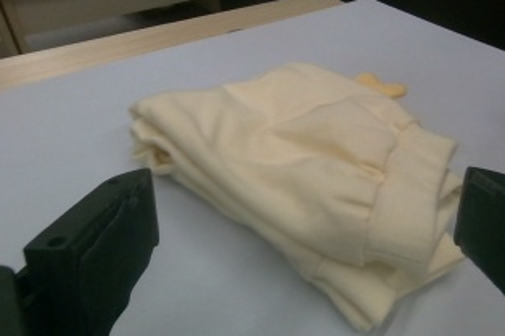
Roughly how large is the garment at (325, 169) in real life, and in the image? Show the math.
Real span ≈ 19.6 cm
Opposite edges: (218, 87), (451, 266)
Span in the image = √((451 - 218)² + (266 - 87)²) = 294 px
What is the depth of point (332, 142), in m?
0.201
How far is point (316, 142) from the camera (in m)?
0.208
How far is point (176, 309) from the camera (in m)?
0.172
